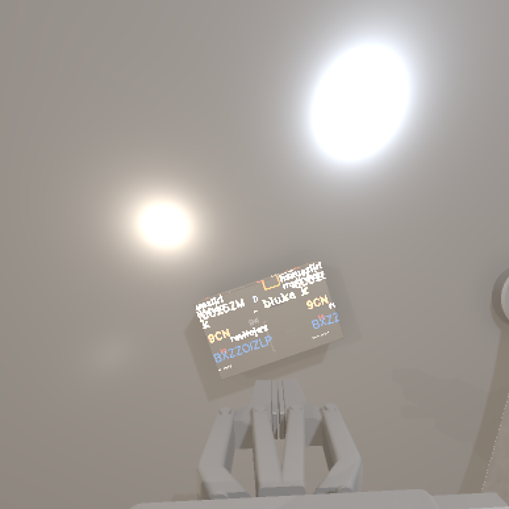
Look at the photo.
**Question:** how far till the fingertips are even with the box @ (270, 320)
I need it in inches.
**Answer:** around 7.1 inches

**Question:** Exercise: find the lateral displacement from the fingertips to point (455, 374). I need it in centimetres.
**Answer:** right by 25.4 centimetres

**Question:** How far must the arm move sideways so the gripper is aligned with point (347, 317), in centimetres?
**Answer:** right by 10.1 centimetres

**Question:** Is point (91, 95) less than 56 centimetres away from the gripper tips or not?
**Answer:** yep

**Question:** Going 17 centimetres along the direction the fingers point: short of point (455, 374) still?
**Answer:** yep

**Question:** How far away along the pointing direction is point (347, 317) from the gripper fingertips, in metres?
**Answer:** around 0.234 metres

